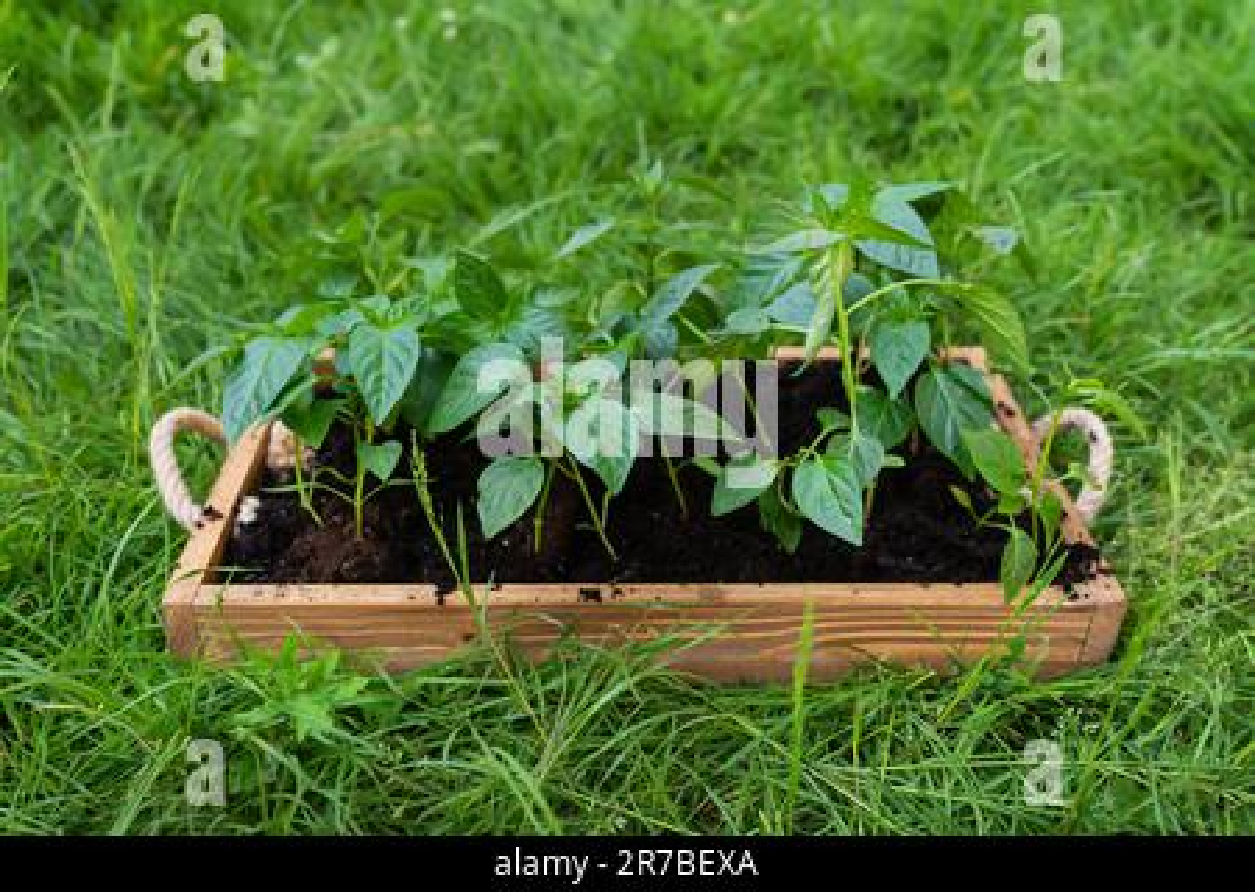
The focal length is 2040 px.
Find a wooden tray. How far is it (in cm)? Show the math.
Location: (648, 609)
Endpoints: (163, 600), (1116, 617)
Apparent span = √((1116 − 163)² + (617 − 600)²) = 953 px
Physical span ≈ 52.1 cm
Distance = focal length × physical span / apparent span = 2040 × 52.1 / 953 = 111.5 cm
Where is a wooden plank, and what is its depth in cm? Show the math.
Location: (210, 539)
Endpoints: (168, 645), (257, 427)
Apparent span = √((257 − 168)² + (645 − 427)²) = 235 px
Physical span ≈ 13.2 cm
Distance = focal length × physical span / apparent span = 2040 × 13.2 / 235 = 114.6 cm
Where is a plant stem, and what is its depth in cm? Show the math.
Location: (843, 321)
Endpoints: (838, 243), (854, 427)
Apparent span = √((854 − 838)² + (427 − 243)²) = 185 px
Physical span ≈ 9.8 cm
Distance = focal length × physical span / apparent span = 2040 × 9.8 / 185 = 108.1 cm
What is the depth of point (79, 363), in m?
1.377
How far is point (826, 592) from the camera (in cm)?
111.1
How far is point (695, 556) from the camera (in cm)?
115.3
